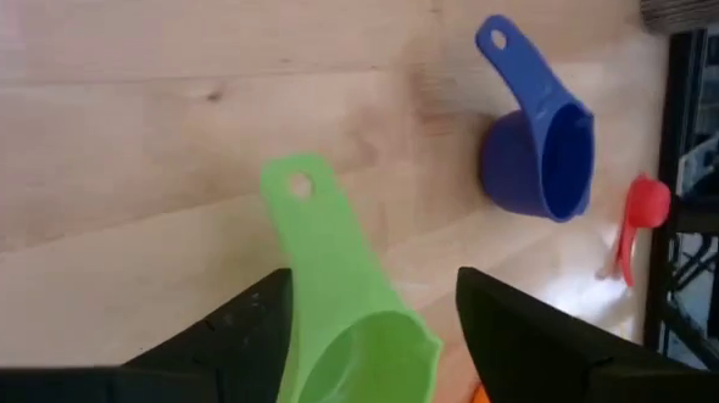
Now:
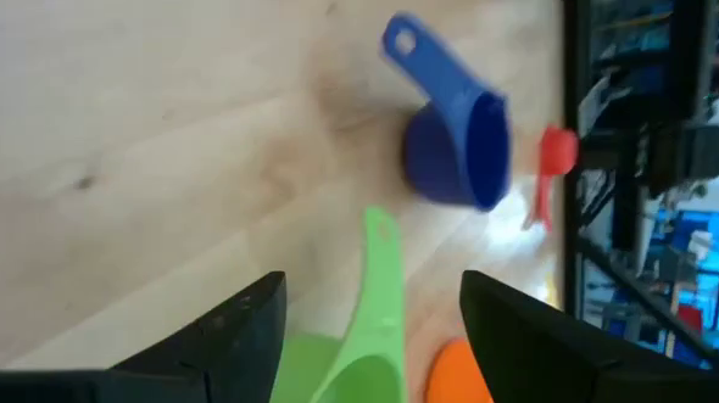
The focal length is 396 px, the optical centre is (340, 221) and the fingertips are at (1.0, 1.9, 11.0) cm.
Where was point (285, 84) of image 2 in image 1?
[384, 63]
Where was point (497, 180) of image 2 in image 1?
[576, 196]
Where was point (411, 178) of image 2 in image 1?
[485, 181]
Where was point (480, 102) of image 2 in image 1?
[566, 112]
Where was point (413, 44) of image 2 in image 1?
[504, 44]
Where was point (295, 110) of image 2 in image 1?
[389, 86]
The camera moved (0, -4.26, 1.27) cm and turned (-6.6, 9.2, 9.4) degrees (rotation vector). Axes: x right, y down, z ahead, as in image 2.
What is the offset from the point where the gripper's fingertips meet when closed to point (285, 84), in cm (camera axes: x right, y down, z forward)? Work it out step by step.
Same point in image 1: (384, 63)
Lens distortion: small
With the camera's turn undone = (384, 63) rotated by (6.6, -9.2, -9.4) degrees = (289, 7)
Parallax in y = 7 - 84 = -77 px
Pixels from centre = 7 - 221 = -214 px
Depth = (focal length * move down - pixels from centre * move ahead) / parallax = (396 * (-4.26) - (-214) * 1.27) / (-77) = (-1686.96 - (-271.78)) / (-77) = -1415.18 / (-77) = 18.4 cm
Right of the camera = (x - centre x) * depth / focal length = (285 - 340) * 18.4 / 396 = -2.6 cm
Down from the camera = (y - centre y) * depth / focal length = (84 - 221) * 18.4 / 396 = -6.4 cm
Offset = (right, down, depth) - fingertips = (-2.6, -6.4, 18.4) - (1.0, 1.9, 11.0) = (-3.6, -8.3, 7.4) cm
If I closed now, would that point be between the fingertips? no
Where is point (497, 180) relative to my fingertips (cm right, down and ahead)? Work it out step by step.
Same point in image 1: (576, 196)
Lens distortion: small
With the camera's turn undone = (576, 196) rotated by (6.6, -9.2, -9.4) degrees = (490, 122)
Parallax in y = 122 - 180 = -58 px
Pixels from centre = 122 - 221 = -99 px
Depth = (focal length * move down - pixels from centre * move ahead) / parallax = (396 * (-4.26) - (-99) * 1.27) / (-58) = (-1686.96 - (-125.73)) / (-58) = -1561.23 / (-58) = 26.9 cm
Right of the camera = (x - centre x) * depth / focal length = (497 - 340) * 26.9 / 396 = 10.7 cm
Down from the camera = (y - centre y) * depth / focal length = (180 - 221) * 26.9 / 396 = -2.8 cm
Offset = (right, down, depth) - fingertips = (10.7, -2.8, 26.9) - (1.0, 1.9, 11.0) = (9.7, -4.7, 15.9) cm
If I closed now, would that point be between the fingertips? no
